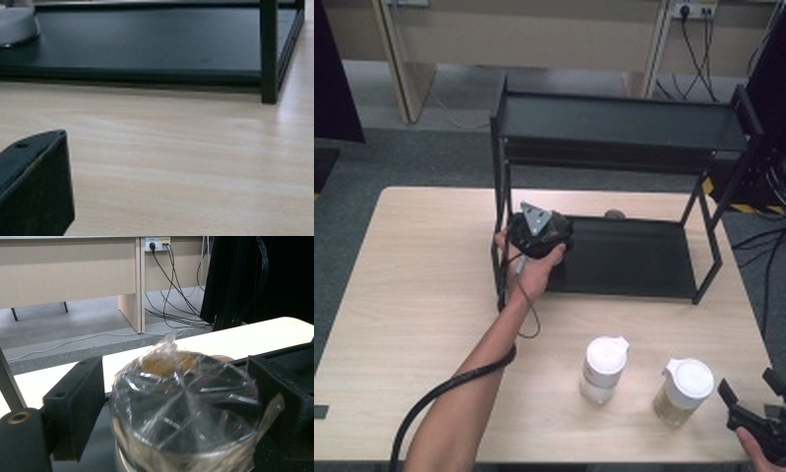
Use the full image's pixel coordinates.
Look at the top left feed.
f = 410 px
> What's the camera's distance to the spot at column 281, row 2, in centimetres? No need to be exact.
43 cm from the camera.
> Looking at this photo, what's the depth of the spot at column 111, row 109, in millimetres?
About 303 mm from the camera.
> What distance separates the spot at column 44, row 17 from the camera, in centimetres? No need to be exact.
Maybe 53 cm.
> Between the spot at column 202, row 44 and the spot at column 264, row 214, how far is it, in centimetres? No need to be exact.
Close to 22 cm.
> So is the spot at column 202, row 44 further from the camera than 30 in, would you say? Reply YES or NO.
NO
